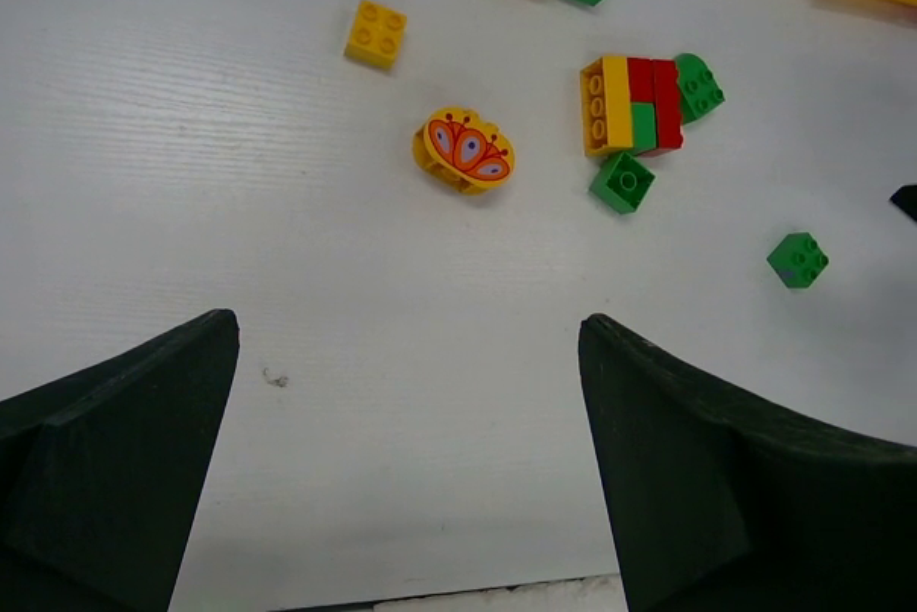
Q: If I drag the small yellow brick @ 375,38 straight toward the small green brick @ 621,182, which way does it move in the image, left or right?
A: Right.
Q: Quick one: tapping the small yellow brick @ 375,38 to move it farther from the small green brick @ 621,182. left or right side, as seen in the image?
A: Right.
